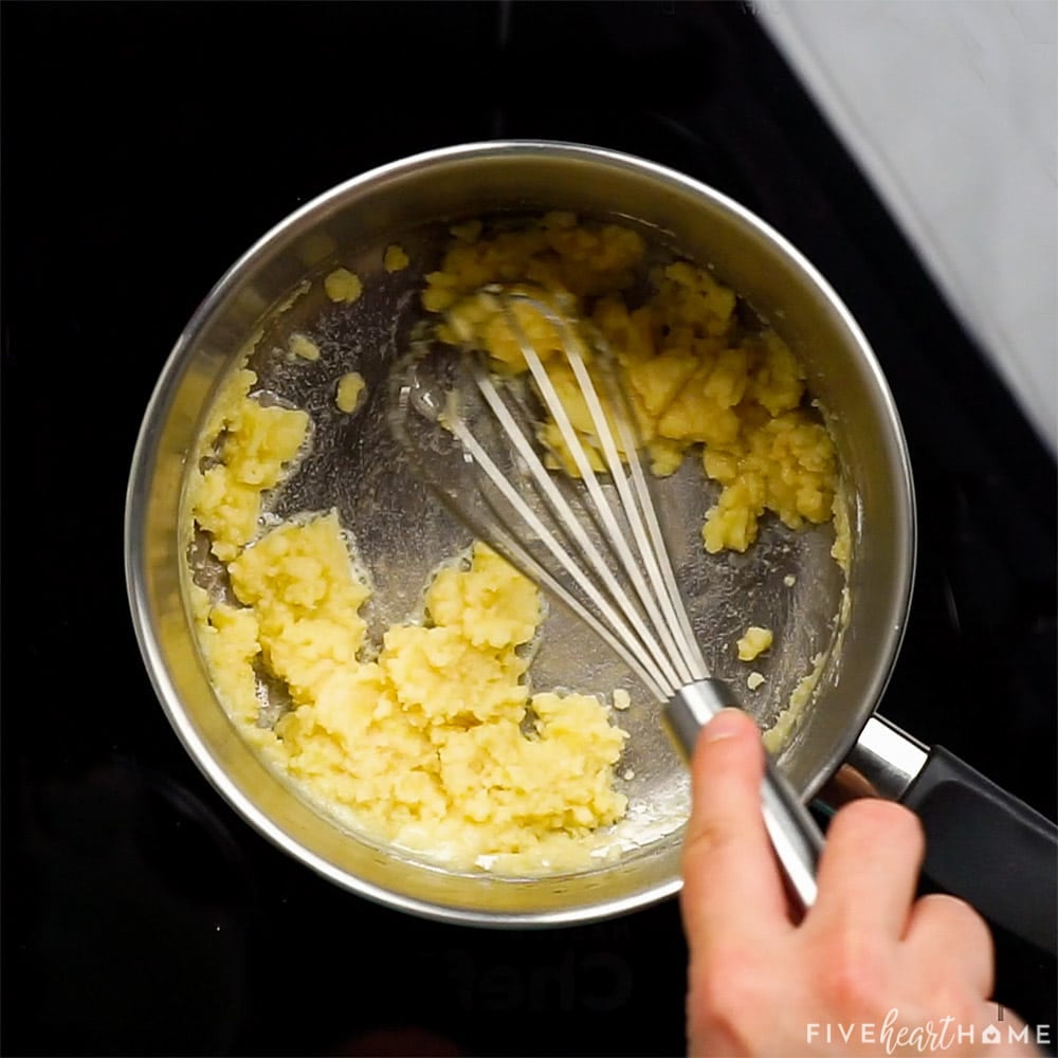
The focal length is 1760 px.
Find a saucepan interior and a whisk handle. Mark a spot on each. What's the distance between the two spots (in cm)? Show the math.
Saucepan interior: pixel (427, 533), depth ≈ 48.8 cm
Whisk handle: pixel (774, 787), depth ≈ 37.0 cm
Difference across the image ≈ 9.6 cm
Depth difference = 48.8 − 37.0 = 11.8 cm
Straight-line distance = √(difference across the image² + depth difference²) = √(9.6² + 11.8²) = 15.2 cm
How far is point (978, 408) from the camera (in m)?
0.478
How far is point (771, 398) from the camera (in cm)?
47.8
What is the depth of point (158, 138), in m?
0.472
